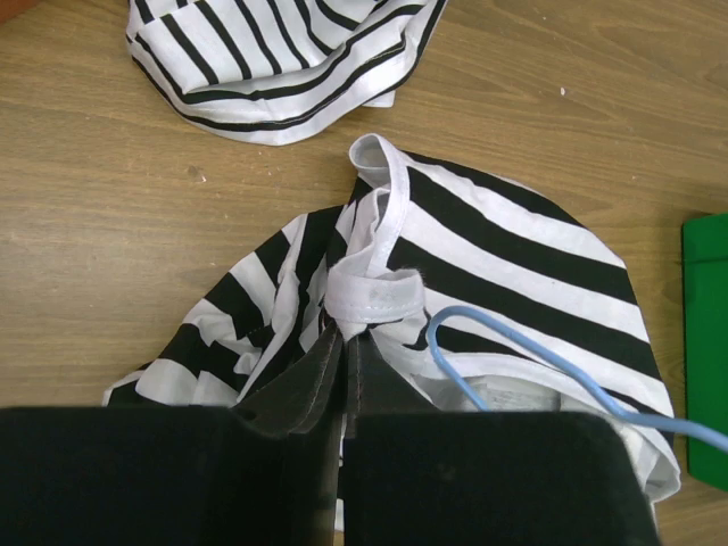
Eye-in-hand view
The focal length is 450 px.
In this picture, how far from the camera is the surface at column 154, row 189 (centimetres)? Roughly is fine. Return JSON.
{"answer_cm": 24}
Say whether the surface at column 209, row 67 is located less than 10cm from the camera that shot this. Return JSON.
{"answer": false}
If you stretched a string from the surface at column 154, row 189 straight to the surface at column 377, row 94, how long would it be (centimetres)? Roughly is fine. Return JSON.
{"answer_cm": 13}
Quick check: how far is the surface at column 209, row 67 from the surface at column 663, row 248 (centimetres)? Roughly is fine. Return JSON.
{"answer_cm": 38}
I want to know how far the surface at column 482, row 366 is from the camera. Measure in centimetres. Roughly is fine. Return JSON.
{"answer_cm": 23}
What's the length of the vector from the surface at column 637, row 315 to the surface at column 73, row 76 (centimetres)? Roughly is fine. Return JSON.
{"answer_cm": 34}
